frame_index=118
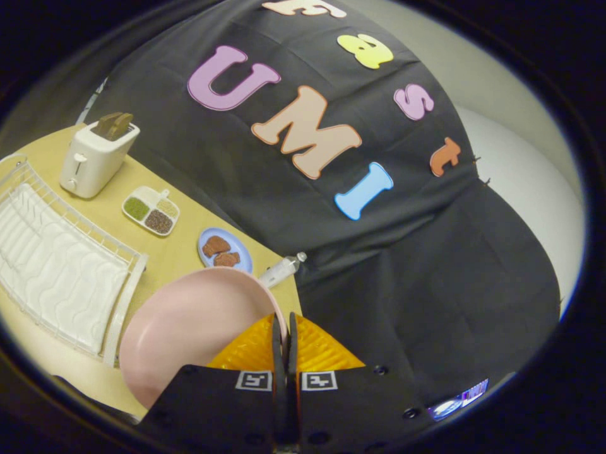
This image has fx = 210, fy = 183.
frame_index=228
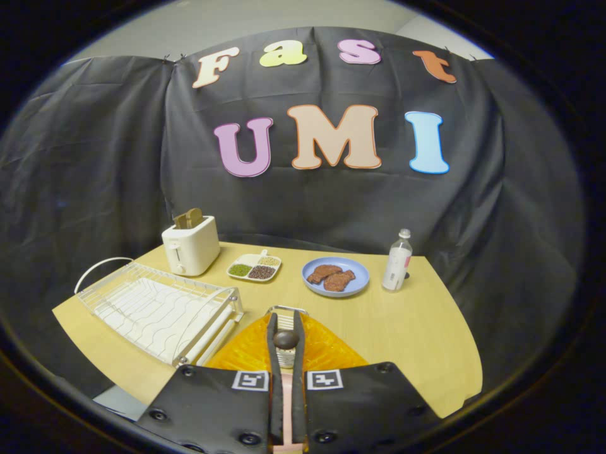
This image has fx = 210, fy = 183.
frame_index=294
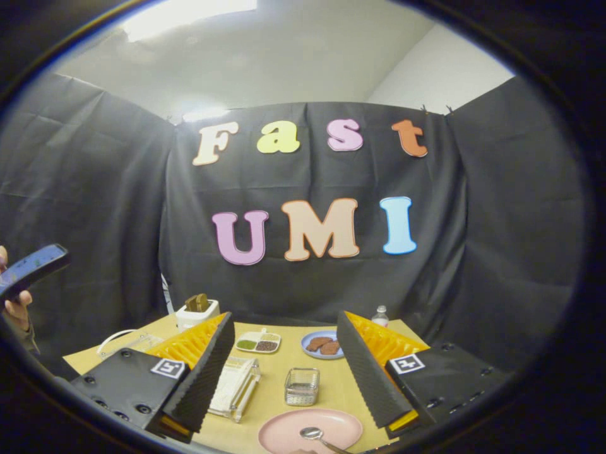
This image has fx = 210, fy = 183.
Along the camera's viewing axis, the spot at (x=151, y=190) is 954 millimeters out.
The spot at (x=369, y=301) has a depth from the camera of 900 millimeters.
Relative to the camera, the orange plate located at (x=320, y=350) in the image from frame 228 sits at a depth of 85 millimeters.
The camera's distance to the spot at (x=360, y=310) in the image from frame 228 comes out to 458 millimeters.
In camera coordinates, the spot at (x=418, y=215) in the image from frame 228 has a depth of 742 millimeters.
